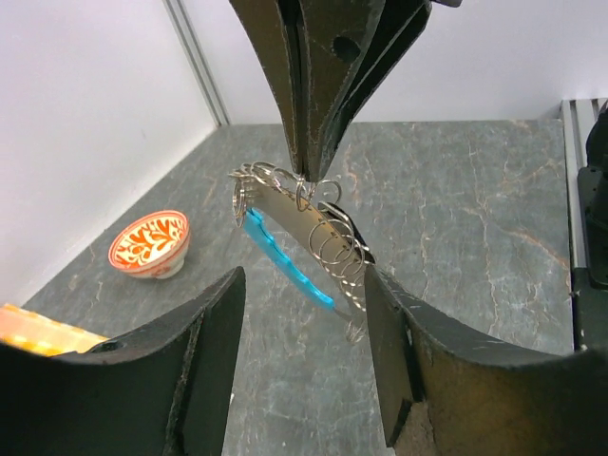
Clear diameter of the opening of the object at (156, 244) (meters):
0.107
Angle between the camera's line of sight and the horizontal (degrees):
39
